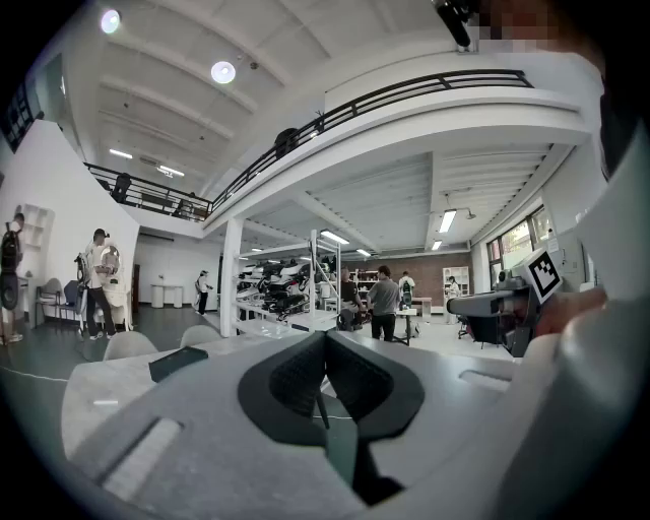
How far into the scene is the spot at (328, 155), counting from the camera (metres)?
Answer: Depth: 1.599 metres.
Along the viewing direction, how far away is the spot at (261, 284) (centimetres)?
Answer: 207.0 centimetres from the camera.
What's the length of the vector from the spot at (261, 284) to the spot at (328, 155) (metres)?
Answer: Around 1.901 metres.
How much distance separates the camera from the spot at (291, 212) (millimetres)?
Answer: About 3426 millimetres.
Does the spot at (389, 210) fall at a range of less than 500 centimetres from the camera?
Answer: Yep
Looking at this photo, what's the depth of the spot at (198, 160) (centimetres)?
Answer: 503.4 centimetres or so.
